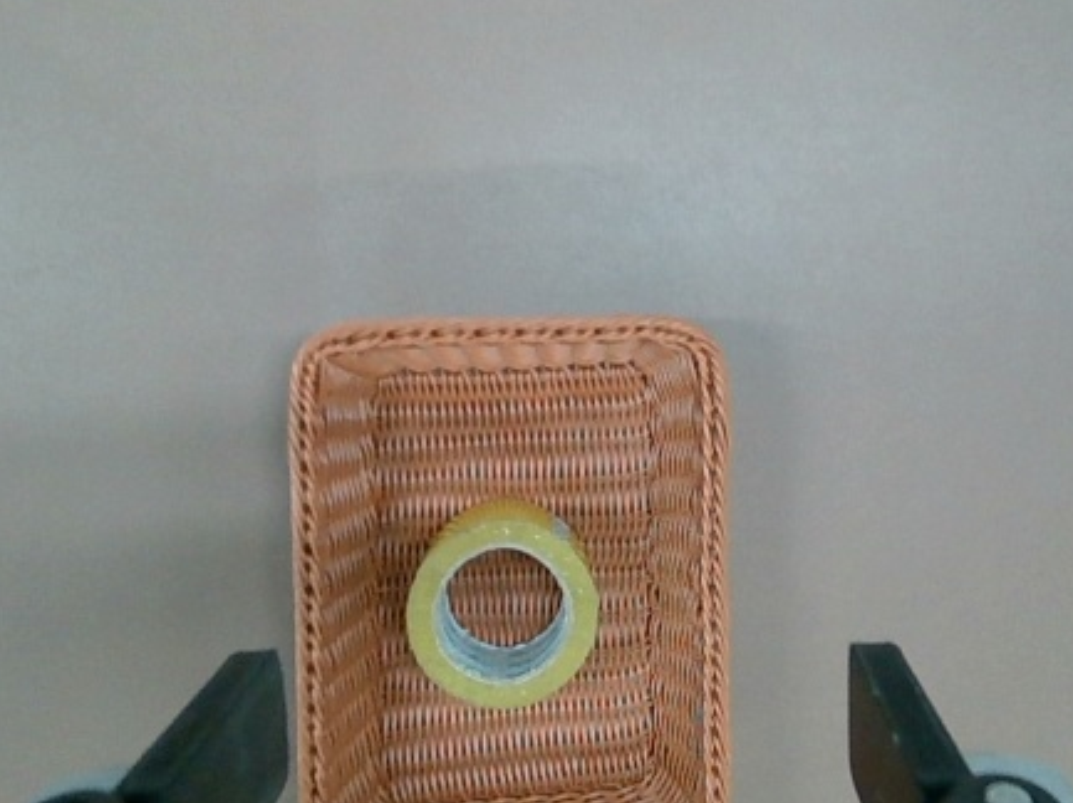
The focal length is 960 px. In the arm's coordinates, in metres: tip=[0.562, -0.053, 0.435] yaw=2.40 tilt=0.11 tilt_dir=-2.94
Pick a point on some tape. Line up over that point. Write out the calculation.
Tape: at (489, 675)
Where the gripper would land: (561, 392)
Gap right in the picture ≈ -0.045 m
Gap up in the picture ≈ -0.162 m
Picture right, in the arm's axes = (cos(yaw), sin(yaw)) = (cos(2.40), sin(2.40)) = (-0.737, 0.675)
Picture up, in the arm's axes = (-sin(yaw), cos(yaw)) = (-0.675, -0.737)
Move = gap right × picture right + gap up × picture up = -0.045 × (-0.737, 0.675) + (-0.162) × (-0.675, -0.737) = (0.143, 0.089) m
New position = tip + move = (0.562, -0.053) + (0.143, 0.089) = (0.705, 0.036) m
Distance to move = √(0.143² + 0.089²) = 0.168 m
Lined up to begin with (within 0.02 m)? 0.168 ≥ 0.02, so no
